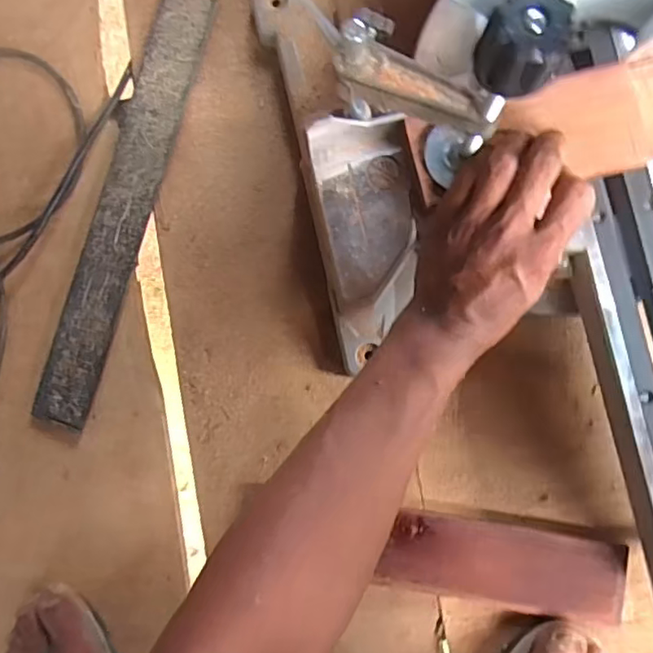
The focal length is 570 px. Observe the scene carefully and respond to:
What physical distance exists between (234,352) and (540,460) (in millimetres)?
273

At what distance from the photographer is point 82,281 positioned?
19.96 inches

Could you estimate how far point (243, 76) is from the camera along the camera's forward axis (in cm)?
51.5

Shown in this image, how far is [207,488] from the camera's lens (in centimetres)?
50.3

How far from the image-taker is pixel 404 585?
18.59 inches

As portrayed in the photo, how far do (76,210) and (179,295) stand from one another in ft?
0.416

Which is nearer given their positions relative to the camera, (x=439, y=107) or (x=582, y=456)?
(x=439, y=107)

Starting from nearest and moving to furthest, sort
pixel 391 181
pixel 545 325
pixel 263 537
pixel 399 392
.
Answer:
pixel 263 537 → pixel 399 392 → pixel 391 181 → pixel 545 325

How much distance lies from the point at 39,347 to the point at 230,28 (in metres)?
0.334

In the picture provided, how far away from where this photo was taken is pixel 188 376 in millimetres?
503

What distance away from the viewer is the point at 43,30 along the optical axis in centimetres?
53.2

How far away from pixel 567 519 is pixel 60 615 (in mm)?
428

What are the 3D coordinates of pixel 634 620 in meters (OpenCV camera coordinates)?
(0.249, 0.238, 0.475)

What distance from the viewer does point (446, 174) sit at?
1.263 feet

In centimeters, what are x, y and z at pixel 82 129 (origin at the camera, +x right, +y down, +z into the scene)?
(-22.9, -18.4, 52.7)

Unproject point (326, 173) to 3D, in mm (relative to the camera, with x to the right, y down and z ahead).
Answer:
(0, -115, 431)

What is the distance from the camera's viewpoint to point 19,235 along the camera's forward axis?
20.10 inches

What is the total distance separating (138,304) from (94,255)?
0.059m

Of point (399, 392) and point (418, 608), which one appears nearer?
point (399, 392)

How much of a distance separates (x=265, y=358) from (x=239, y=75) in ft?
0.842

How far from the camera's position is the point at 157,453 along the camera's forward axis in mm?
505

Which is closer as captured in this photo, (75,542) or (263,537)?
(263,537)

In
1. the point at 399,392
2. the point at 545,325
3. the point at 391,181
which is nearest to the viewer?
the point at 399,392
